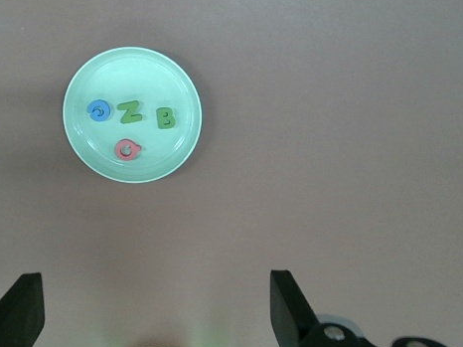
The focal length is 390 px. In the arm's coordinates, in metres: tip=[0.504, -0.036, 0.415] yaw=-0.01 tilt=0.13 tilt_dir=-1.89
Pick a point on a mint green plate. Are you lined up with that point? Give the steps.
Mint green plate: pixel (161, 125)
Where the gripper would land: (183, 110)
Offset right in the image ≈ -0.033 m
Offset up in the image ≈ -0.021 m
Image right, in the arm's axes = (cos(yaw), sin(yaw)) = (cos(-0.01), sin(-0.01)) = (1.000, -0.010)
Image up, in the arm's axes = (-sin(yaw), cos(yaw)) = (0.010, 1.000)
Move = offset right × image right + offset up × image up = -0.033 × (1.000, -0.010) + (-0.021) × (0.010, 1.000) = (-0.033, -0.021) m
New position = tip + move = (0.504, -0.036) + (-0.033, -0.021) = (0.471, -0.057) m
Distance to move = √((-0.033)² + (-0.021)²) = 0.039 m
Lined up (within 0.02 m)? 0.039 ≥ 0.02, so no
